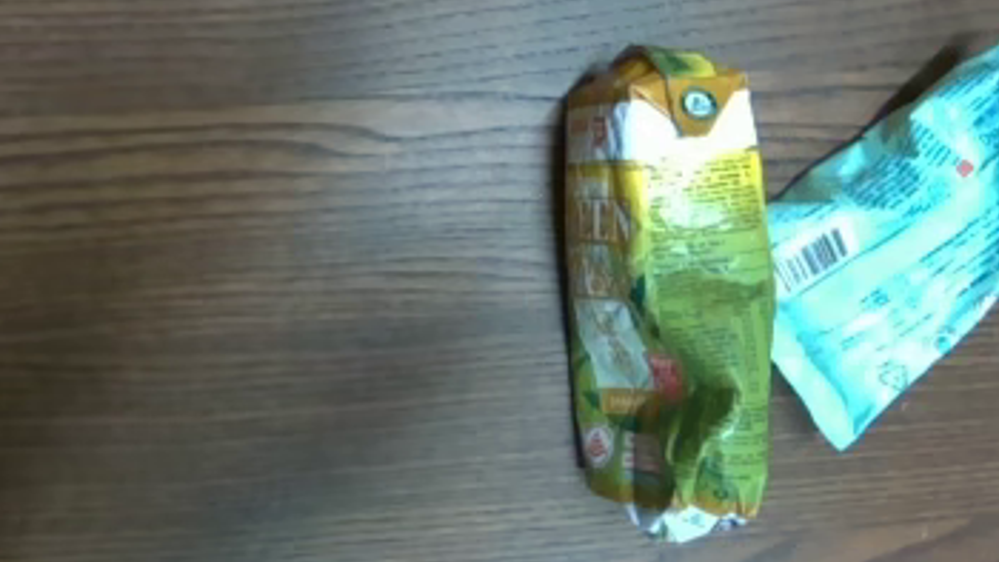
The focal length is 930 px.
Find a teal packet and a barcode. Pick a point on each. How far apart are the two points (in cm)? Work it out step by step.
Teal packet: pixel (963, 203), depth ~ 29.5 cm
Barcode: pixel (823, 255), depth ~ 29.4 cm
Gap across the image ~ 4.9 cm
Depth gap = 29.5 - 29.4 = 0.1 cm
Straight-line distance = sqrt(gap across the image**2 + depth gap**2) = sqrt(4.9**2 + 0.1**2) = 4.9 cm
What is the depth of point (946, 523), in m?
0.34
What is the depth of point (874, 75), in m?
0.31
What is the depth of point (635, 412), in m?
0.28
